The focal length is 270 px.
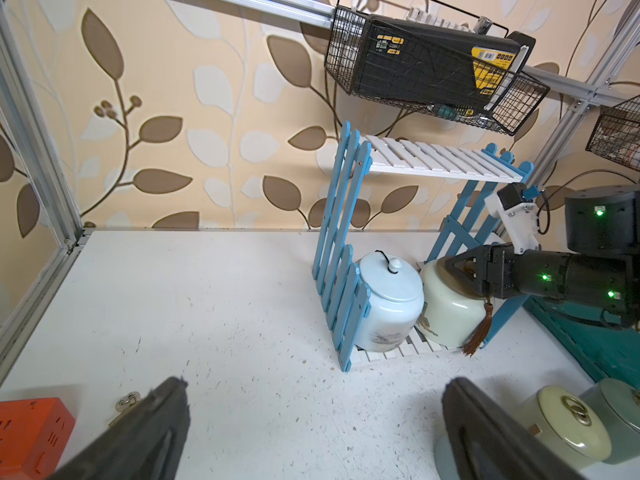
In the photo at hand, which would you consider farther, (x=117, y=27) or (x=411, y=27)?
(x=117, y=27)

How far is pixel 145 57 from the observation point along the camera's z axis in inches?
17.01

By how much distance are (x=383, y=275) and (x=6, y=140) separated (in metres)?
0.61

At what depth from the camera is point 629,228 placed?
10.79 inches

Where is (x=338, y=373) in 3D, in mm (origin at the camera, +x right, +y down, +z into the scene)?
(28, 193, 413)

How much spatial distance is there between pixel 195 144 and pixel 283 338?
0.39 meters

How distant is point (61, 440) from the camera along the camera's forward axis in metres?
0.28

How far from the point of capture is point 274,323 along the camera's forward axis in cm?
45.7

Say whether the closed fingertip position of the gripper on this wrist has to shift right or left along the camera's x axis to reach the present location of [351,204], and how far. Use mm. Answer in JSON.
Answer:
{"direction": "right", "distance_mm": 44}

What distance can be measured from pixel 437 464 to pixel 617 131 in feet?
2.38

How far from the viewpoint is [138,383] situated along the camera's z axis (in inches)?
13.63

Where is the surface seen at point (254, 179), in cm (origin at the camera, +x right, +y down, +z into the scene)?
(-14.7, -12.7, 60.1)

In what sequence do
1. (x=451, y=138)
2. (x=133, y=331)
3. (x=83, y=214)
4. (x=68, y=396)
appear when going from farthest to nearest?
1. (x=451, y=138)
2. (x=83, y=214)
3. (x=133, y=331)
4. (x=68, y=396)

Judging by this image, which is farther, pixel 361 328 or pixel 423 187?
pixel 423 187

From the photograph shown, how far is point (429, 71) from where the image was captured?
0.40 m

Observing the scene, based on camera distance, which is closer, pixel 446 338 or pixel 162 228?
pixel 446 338

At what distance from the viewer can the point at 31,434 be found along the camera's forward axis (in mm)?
245

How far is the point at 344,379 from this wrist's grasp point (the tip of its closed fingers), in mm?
348

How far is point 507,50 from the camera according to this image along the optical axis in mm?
396

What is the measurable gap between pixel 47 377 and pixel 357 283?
40.5 centimetres

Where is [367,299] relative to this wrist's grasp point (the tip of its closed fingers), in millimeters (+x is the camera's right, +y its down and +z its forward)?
(58, 18, 231)

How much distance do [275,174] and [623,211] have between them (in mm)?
541

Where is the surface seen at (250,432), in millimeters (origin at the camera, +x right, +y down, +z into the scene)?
(-86, 223, 331)

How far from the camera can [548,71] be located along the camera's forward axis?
0.65 m

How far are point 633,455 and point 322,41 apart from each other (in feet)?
2.49

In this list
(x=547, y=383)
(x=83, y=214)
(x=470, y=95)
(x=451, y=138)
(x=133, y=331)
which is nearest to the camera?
(x=133, y=331)

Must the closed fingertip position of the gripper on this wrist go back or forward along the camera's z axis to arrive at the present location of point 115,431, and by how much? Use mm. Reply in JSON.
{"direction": "back", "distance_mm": 27}
